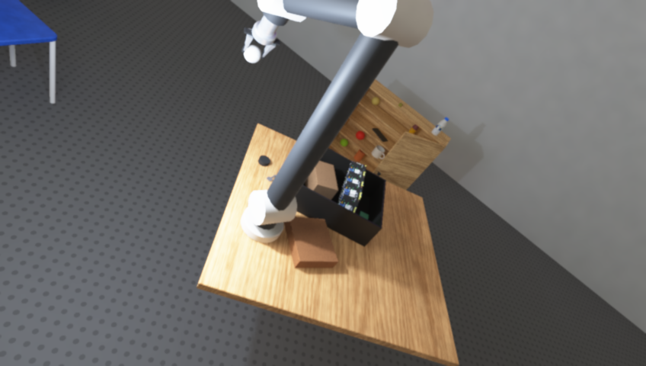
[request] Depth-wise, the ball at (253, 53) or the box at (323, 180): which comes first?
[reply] ball
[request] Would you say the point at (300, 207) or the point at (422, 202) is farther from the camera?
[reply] point at (422, 202)
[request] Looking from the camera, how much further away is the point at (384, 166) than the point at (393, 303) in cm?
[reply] 144
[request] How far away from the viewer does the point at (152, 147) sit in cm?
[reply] 236
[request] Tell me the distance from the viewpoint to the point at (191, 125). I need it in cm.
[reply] 268
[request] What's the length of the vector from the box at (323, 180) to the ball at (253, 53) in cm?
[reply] 51
